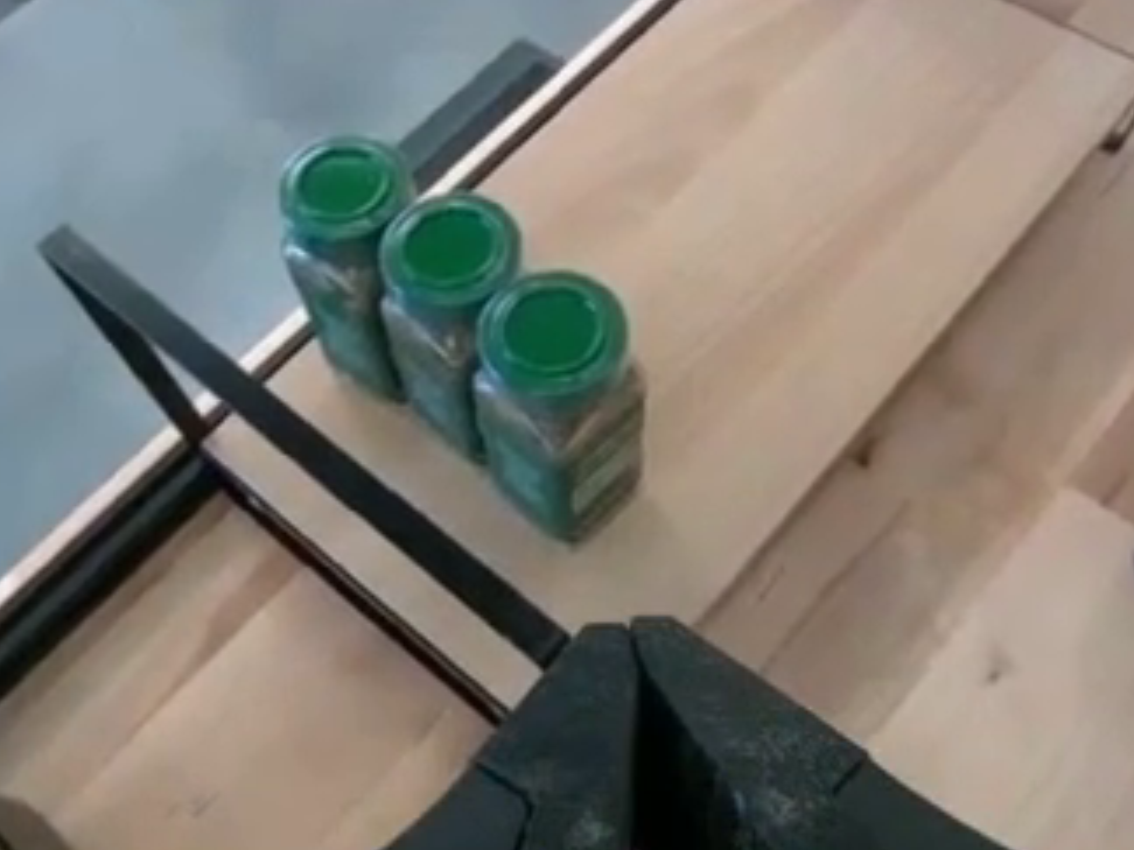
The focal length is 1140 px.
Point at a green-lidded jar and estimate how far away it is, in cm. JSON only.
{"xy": [554, 383], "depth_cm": 32.5}
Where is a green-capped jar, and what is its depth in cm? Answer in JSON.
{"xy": [453, 239], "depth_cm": 35.1}
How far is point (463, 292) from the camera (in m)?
0.342
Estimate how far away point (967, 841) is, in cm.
6.4
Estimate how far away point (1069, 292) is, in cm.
50.2
